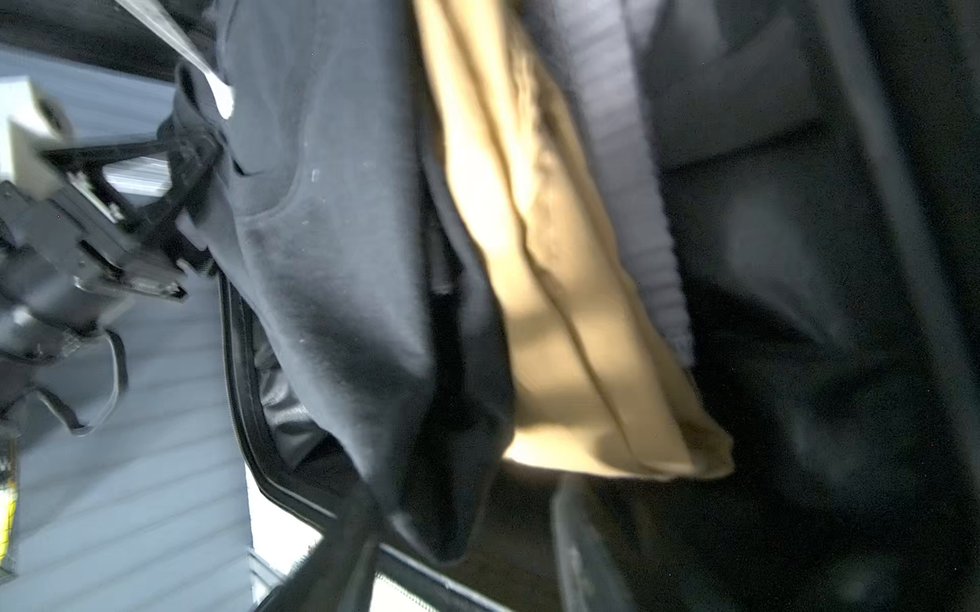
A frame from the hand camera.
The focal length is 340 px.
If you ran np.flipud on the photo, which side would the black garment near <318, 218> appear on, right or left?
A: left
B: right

A

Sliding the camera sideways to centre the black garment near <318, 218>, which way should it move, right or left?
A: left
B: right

A

